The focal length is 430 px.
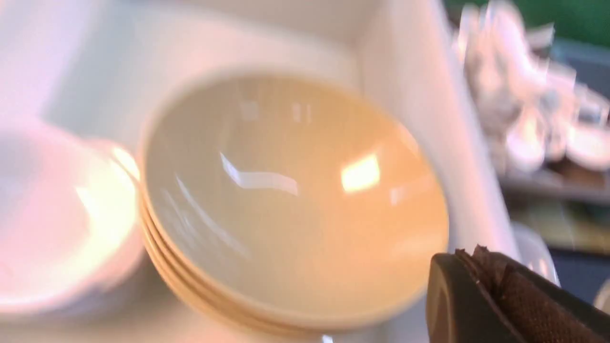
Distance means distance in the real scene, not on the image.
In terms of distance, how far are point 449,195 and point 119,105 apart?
1.011 ft

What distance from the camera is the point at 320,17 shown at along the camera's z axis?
547mm

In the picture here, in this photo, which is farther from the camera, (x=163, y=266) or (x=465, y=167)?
(x=465, y=167)

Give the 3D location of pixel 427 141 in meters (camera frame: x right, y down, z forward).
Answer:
(0.103, -0.030, 0.369)

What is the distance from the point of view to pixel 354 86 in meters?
0.531

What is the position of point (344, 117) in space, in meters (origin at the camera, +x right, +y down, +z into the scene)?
(0.031, -0.048, 0.348)

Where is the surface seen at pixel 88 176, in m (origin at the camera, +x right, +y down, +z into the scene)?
(-0.154, 0.000, 0.305)

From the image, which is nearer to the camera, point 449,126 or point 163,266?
point 163,266

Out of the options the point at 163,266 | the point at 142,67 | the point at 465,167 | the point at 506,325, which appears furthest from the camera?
the point at 142,67

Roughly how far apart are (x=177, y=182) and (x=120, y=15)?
0.962 feet

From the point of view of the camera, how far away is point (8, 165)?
288 mm

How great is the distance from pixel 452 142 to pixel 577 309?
270 millimetres

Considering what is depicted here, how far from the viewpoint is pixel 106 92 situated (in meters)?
0.413

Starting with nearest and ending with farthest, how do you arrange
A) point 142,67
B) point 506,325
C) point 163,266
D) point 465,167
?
point 506,325
point 163,266
point 465,167
point 142,67

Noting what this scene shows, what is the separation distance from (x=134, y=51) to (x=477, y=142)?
0.351 metres

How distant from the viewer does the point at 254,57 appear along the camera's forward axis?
0.506 metres

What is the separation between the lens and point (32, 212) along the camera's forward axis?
0.297 meters

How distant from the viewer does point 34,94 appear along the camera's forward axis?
38.9 centimetres

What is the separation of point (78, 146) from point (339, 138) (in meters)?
0.192

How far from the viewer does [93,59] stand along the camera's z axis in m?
0.430

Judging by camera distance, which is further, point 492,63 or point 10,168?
point 492,63

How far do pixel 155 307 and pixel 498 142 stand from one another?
0.361m

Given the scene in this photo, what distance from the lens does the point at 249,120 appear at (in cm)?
33.8
